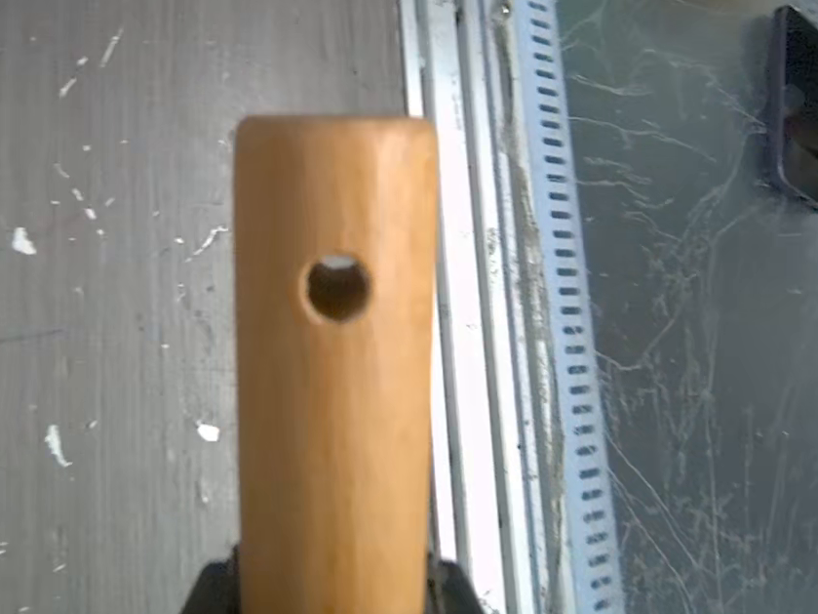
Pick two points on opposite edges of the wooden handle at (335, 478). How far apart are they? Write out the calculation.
Actual span ≈ 1.9 cm
Opposite edges: (239, 478), (429, 478)
Span in pixels = 429 - 239 = 190 px
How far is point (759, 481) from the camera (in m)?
0.451
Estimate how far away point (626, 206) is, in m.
0.434
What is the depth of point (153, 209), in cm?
28.3
